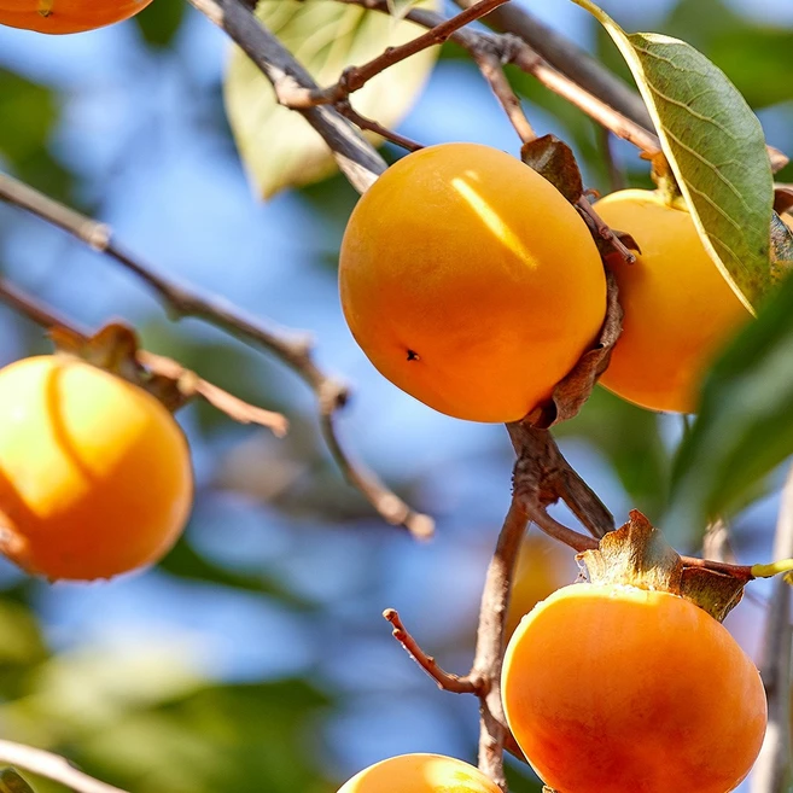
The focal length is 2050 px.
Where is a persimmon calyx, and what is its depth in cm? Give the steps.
Position in the image: (662, 567)
Edges: (585, 550), (741, 595)
Span in the image = √((741 - 585)² + (595 - 550)²) = 162 px
Actual span ≈ 3.9 cm
Depth = focal length · actual span / span in the image = 2050 · 3.9 / 162 = 49.4 cm
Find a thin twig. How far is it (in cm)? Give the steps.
Position in the image: (495, 643)
Edges: (488, 774), (514, 499)
Span in the image = √((514 - 488)² + (774 - 499)²) = 276 px
Actual span ≈ 7.0 cm
Depth = focal length · actual span / span in the image = 2050 · 7.0 / 276 = 52.0 cm
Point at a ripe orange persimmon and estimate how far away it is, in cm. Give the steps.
Position in the image: (470, 281)
Edges: (397, 163), (544, 400)
Span in the image = √((544 - 397)² + (400 - 163)²) = 279 px
Actual span ≈ 6.8 cm
Depth = focal length · actual span / span in the image = 2050 · 6.8 / 279 = 50.0 cm
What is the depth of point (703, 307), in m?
0.527
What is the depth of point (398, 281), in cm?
49.0
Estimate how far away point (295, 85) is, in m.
0.566
